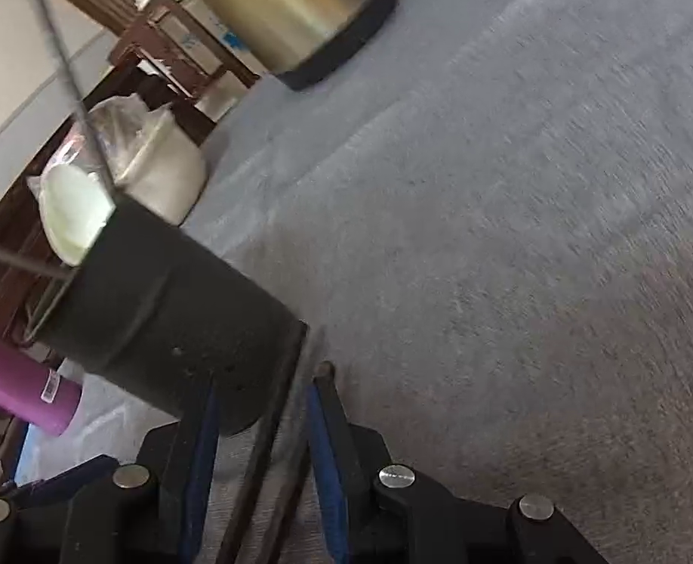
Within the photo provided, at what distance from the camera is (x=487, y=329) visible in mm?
141

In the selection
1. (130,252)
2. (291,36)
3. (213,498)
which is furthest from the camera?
(291,36)

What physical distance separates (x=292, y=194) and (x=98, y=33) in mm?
2418

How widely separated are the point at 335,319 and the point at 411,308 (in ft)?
0.127

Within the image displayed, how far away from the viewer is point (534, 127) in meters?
0.171

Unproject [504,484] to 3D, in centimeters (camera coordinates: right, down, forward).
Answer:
(4.3, 5.2, 10.8)

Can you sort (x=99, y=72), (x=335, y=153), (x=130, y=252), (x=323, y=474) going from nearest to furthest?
(x=323, y=474) → (x=130, y=252) → (x=335, y=153) → (x=99, y=72)

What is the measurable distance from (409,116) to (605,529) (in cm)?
22.2

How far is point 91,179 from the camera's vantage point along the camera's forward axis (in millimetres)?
184

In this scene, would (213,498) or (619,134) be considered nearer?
(619,134)

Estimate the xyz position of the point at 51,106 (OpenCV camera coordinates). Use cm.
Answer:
(-126.9, -77.9, 163.4)

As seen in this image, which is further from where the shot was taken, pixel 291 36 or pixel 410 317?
pixel 291 36

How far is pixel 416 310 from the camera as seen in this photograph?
168 mm

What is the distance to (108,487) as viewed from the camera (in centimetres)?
6.8

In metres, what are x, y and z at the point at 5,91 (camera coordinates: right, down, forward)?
(-1.419, -0.825, 1.460)

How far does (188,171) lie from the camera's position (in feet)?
1.506

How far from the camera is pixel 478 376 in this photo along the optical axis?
0.134 m

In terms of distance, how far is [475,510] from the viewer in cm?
7.6

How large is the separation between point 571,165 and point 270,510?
16.3 cm

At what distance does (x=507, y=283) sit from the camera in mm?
145

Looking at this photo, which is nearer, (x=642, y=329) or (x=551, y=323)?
(x=642, y=329)

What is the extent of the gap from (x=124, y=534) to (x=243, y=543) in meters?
0.109

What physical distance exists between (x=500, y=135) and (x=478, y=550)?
0.163 m
